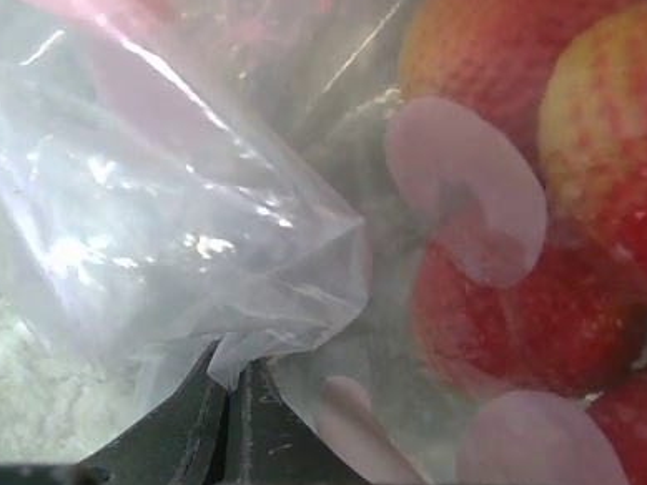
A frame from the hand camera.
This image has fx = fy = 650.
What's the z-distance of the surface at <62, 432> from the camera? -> 0.167 m
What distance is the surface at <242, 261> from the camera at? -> 0.130 m
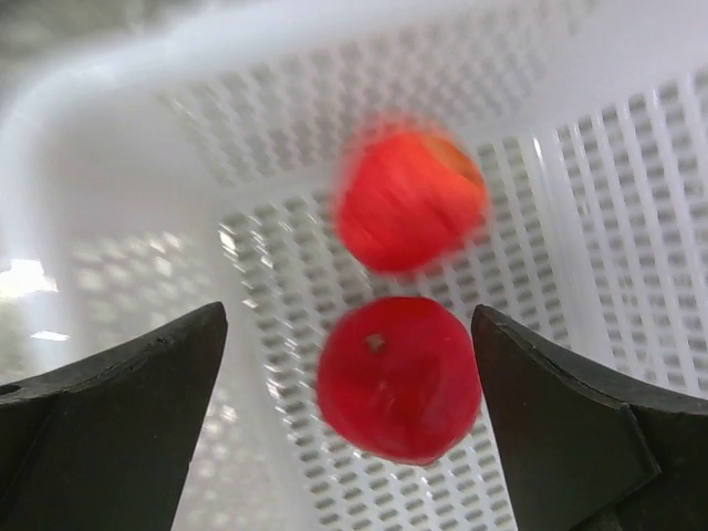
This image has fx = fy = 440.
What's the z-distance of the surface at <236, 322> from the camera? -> 0.233 m
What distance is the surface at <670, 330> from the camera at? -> 0.209 m
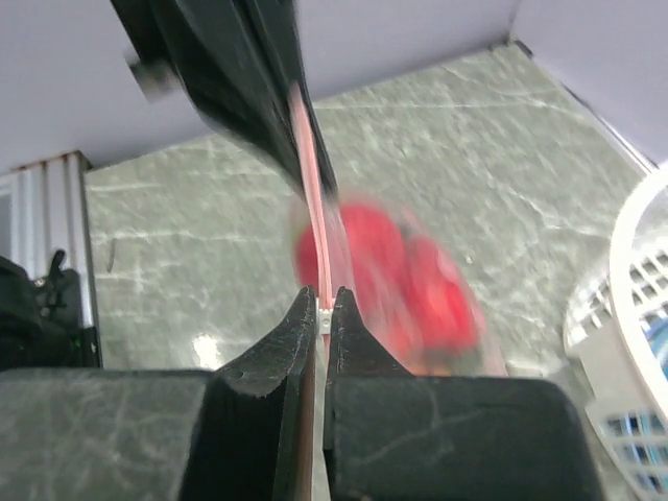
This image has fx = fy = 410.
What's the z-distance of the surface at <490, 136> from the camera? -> 0.584 m
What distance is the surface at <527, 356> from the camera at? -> 0.436 m
